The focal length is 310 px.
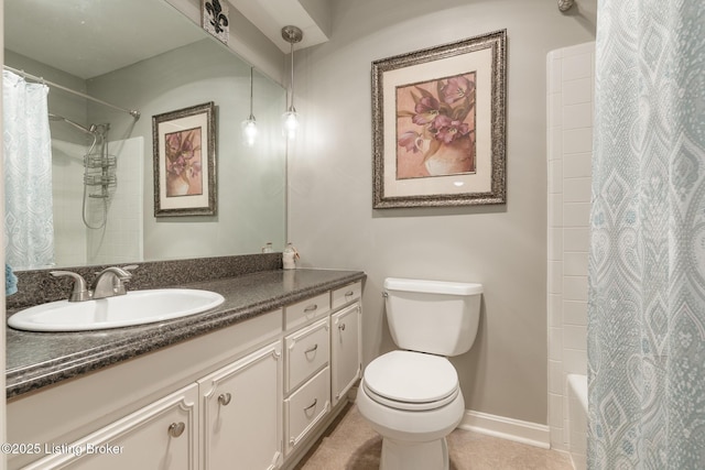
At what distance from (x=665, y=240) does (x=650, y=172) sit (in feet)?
0.38

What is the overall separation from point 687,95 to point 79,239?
160cm

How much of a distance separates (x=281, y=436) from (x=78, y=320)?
2.65 ft

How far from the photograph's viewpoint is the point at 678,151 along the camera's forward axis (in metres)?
0.42

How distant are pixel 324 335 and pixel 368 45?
1724 millimetres

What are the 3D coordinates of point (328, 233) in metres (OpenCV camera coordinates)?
(-0.16, -0.01, 2.00)

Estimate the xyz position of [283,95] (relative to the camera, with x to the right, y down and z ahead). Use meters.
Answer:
(-0.48, -0.97, 2.12)

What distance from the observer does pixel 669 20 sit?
46cm

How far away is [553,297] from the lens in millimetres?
1503

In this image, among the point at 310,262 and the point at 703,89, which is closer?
the point at 703,89

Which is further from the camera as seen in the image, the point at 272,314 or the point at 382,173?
the point at 382,173

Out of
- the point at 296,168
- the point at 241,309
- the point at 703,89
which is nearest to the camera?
the point at 703,89

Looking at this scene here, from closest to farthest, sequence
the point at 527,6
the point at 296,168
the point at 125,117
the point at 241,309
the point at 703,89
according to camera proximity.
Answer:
the point at 703,89
the point at 241,309
the point at 125,117
the point at 527,6
the point at 296,168

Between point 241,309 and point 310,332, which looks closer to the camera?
point 241,309

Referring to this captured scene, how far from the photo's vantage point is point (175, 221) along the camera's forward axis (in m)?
1.45

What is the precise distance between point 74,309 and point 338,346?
3.55 feet

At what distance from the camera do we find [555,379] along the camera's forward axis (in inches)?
59.4

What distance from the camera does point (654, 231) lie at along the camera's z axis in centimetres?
50

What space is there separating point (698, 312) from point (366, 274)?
5.05ft

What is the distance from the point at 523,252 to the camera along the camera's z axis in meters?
1.56

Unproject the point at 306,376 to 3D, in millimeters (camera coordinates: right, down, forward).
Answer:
(-200, 622, 1338)

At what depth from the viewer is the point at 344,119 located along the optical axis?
1951 millimetres

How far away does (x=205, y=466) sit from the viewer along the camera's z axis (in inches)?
34.1
